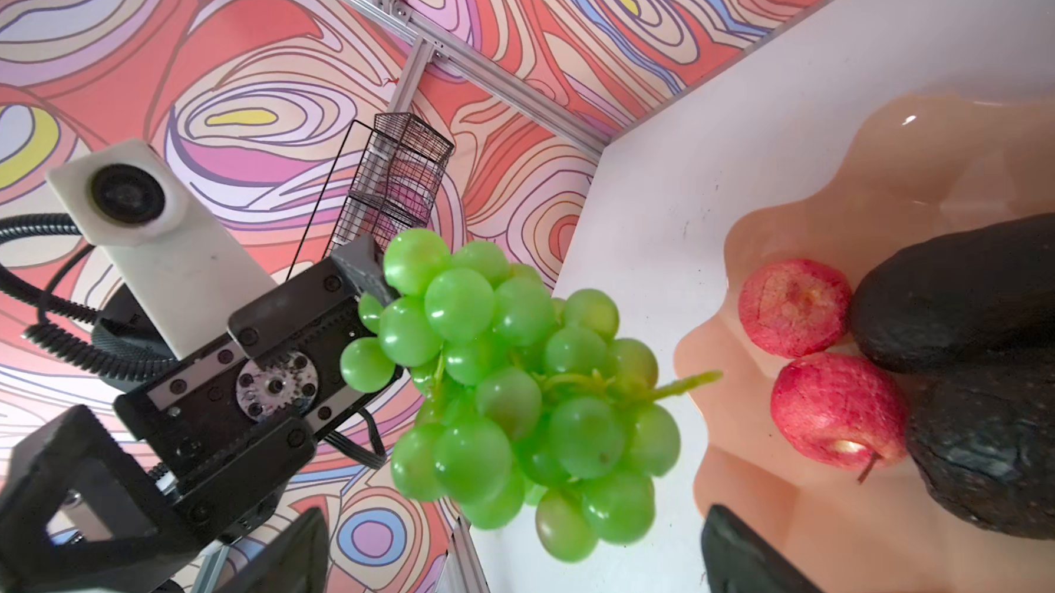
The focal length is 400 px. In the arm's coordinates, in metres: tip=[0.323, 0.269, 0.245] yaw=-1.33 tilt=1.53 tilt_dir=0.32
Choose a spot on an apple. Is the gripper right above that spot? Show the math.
Apple: at (796, 294)
Going straight down, the gripper lands at: (503, 527)
Gap right in the image ~ 0.062 m
Gap up in the image ~ 0.140 m
Image right, in the arm's axes = (cos(yaw), sin(yaw)) = (cos(-1.33), sin(-1.33)) = (0.238, -0.971)
Image up, in the arm's axes = (-sin(yaw), cos(yaw)) = (0.971, 0.238)
Move = gap right * image right + gap up * image up = 0.062 * (0.238, -0.971) + 0.140 * (0.971, 0.238) = (0.151, -0.027) m
Goal = tip + move = (0.323, 0.269) + (0.151, -0.027) = (0.474, 0.242) m
Length of the move = sqrt(0.151**2 + (-0.027)**2) = 0.153 m
Lined up (within 0.02 m)? 0.153 >= 0.02, so no
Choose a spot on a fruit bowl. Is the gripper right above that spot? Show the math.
Fruit bowl: at (949, 164)
Going straight down, the gripper lands at: (503, 527)
Gap right in the image ~ 0.149 m
Gap up in the image ~ 0.152 m
Image right, in the arm's axes = (cos(yaw), sin(yaw)) = (cos(-1.33), sin(-1.33)) = (0.238, -0.971)
Image up, in the arm's axes = (-sin(yaw), cos(yaw)) = (0.971, 0.238)
Move = gap right * image right + gap up * image up = 0.149 * (0.238, -0.971) + 0.152 * (0.971, 0.238) = (0.183, -0.109) m
Goal = tip + move = (0.323, 0.269) + (0.183, -0.109) = (0.506, 0.160) m
Length of the move = sqrt(0.183**2 + (-0.109)**2) = 0.213 m
Lined up (within 0.02 m)? 0.213 >= 0.02, so no
